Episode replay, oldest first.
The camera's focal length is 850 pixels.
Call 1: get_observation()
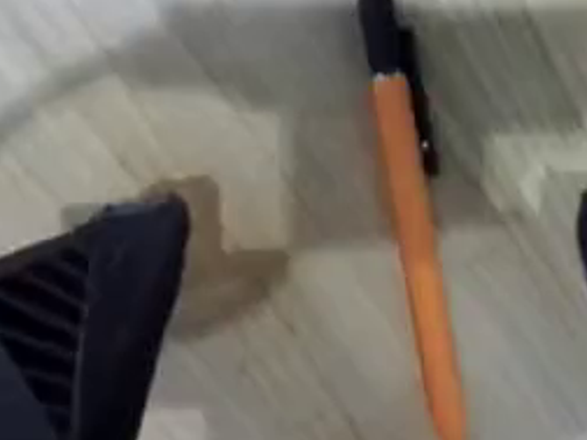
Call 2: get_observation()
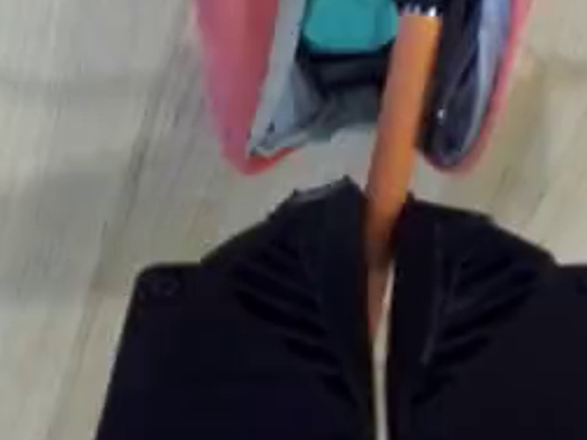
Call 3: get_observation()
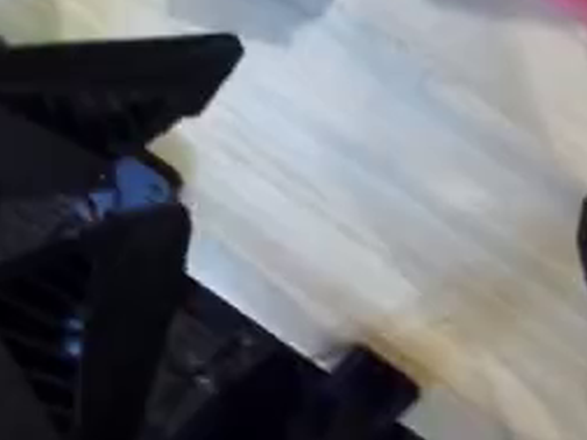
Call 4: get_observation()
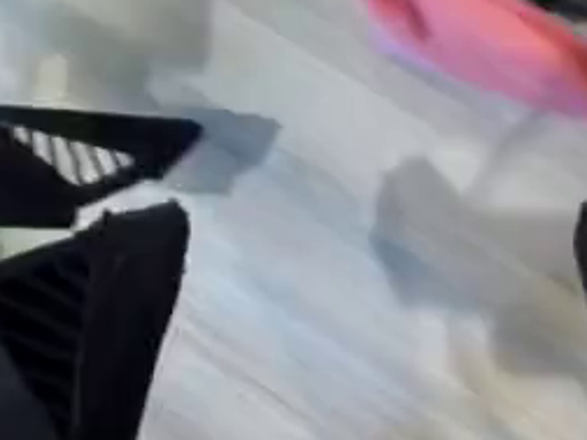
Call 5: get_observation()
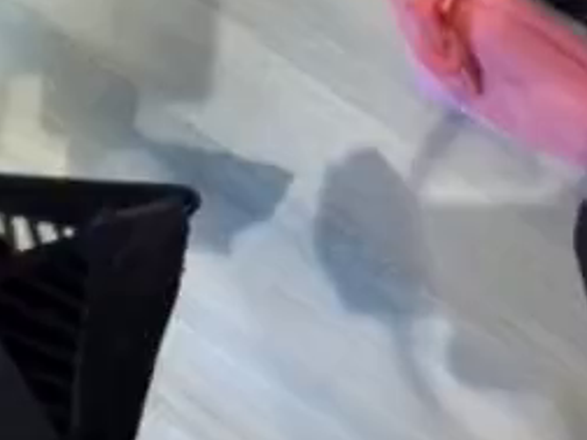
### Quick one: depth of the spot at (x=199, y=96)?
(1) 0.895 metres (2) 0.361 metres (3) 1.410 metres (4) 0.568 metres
2

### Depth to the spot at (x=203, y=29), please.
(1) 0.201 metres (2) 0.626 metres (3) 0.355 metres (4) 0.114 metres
3

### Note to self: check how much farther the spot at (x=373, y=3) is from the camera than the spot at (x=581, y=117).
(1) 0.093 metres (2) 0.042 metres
1

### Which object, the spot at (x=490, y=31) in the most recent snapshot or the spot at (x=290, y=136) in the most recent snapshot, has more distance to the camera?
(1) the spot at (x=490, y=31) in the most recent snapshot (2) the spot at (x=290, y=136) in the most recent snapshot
2

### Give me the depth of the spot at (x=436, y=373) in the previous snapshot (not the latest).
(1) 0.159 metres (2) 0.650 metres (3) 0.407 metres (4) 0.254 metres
3

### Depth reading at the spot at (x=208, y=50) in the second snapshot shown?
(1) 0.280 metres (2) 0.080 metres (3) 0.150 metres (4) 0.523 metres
1

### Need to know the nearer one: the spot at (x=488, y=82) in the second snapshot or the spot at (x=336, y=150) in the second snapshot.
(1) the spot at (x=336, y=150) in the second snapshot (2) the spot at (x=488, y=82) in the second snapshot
2

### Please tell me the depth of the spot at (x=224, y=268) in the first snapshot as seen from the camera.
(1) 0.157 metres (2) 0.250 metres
2

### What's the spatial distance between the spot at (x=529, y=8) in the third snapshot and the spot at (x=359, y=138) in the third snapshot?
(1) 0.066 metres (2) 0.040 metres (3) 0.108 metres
3

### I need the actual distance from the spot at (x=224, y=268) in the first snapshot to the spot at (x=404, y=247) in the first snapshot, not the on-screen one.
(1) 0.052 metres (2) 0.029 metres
1

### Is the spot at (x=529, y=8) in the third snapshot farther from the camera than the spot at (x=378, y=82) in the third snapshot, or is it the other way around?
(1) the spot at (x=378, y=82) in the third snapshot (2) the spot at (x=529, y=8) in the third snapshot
1

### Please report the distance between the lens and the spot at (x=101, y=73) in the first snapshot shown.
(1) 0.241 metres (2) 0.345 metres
1

